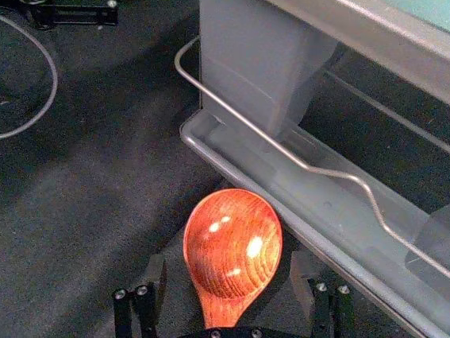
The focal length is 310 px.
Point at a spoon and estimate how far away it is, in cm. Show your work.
Position in the image: (233, 231)
Endpoints: (217, 191), (251, 302)
Apparent size = sqrt((251 - 217)**2 + (302 - 191)**2) = 116 px
True size ~ 6.8 cm
Distance = focal length * true size / apparent size = 310 * 6.8 / 116 = 18.2 cm
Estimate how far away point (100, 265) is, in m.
0.209
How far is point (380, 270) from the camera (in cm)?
20.2
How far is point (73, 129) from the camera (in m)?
0.256
